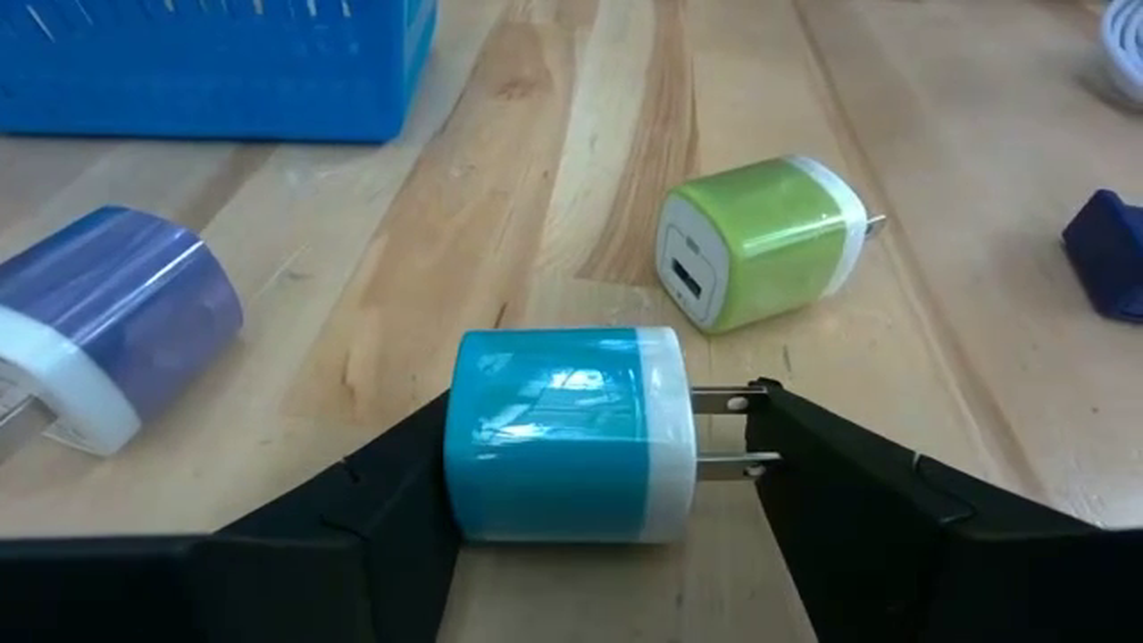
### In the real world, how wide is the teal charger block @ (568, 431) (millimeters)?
34

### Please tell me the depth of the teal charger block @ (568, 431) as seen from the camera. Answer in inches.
3.1

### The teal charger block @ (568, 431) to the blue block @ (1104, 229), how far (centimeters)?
15.7

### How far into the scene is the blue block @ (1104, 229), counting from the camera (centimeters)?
14.7

